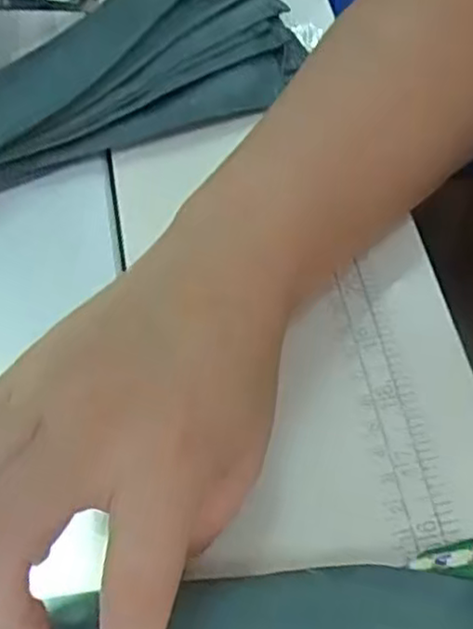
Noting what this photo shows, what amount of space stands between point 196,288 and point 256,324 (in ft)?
0.071

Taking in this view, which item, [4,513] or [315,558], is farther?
[315,558]

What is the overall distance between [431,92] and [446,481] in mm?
150

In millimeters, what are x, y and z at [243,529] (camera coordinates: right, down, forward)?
(2, 70, 230)

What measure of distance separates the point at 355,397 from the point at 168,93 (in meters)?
0.176

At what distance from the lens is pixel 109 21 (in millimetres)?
373

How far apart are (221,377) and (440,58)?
16.0 cm

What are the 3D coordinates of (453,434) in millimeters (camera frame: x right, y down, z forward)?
(75, 42, 242)

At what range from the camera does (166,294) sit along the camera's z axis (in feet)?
0.732

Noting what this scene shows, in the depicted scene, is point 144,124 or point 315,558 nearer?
point 315,558

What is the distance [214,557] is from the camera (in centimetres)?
22.7

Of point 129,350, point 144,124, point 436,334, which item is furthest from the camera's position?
point 144,124

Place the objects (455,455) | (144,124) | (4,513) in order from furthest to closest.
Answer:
(144,124), (455,455), (4,513)

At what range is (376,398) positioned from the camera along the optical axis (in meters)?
0.253

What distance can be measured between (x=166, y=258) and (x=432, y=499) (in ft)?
0.386

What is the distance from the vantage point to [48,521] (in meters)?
0.184

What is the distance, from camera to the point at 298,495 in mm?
235

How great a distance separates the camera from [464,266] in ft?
2.104

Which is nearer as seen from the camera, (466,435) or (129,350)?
(129,350)

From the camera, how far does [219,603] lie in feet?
0.670

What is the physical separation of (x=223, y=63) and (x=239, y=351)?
7.20 inches

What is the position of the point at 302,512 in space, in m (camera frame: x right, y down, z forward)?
(0.022, 0.065, 0.232)

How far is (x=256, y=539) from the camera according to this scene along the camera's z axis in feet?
0.749
